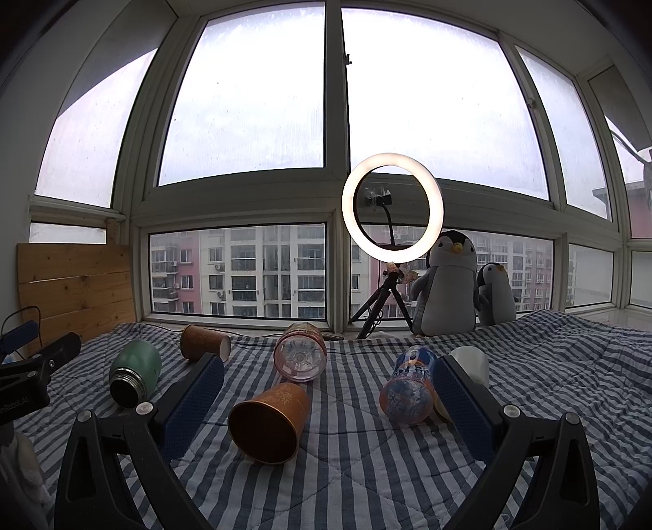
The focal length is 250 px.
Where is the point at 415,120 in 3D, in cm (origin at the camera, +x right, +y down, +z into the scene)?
(29.7, -55.1, 67.9)

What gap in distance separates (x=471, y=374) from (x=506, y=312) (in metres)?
0.495

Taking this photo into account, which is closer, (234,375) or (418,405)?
(418,405)

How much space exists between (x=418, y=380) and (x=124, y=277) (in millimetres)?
879

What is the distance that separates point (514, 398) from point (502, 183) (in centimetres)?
77.5

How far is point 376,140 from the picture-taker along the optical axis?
2.268 ft

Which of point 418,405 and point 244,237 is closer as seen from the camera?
point 418,405

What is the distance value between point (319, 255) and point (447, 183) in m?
0.471

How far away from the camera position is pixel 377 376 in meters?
0.401

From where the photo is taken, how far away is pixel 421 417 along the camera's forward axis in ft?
0.841

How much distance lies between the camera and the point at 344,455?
0.703 ft

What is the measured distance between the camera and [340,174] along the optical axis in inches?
25.87

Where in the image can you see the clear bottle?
(300, 357)

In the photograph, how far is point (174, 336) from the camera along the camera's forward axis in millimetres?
551

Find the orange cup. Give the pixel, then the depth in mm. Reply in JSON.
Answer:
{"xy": [269, 424], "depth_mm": 234}

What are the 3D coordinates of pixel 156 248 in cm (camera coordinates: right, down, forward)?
(-61.3, -12.7, 74.5)

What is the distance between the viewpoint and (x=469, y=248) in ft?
1.968

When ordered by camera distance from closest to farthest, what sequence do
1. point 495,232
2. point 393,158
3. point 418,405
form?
point 418,405 < point 393,158 < point 495,232

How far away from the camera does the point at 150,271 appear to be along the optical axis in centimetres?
75.1

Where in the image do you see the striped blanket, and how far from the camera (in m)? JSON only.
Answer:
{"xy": [367, 481], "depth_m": 0.174}
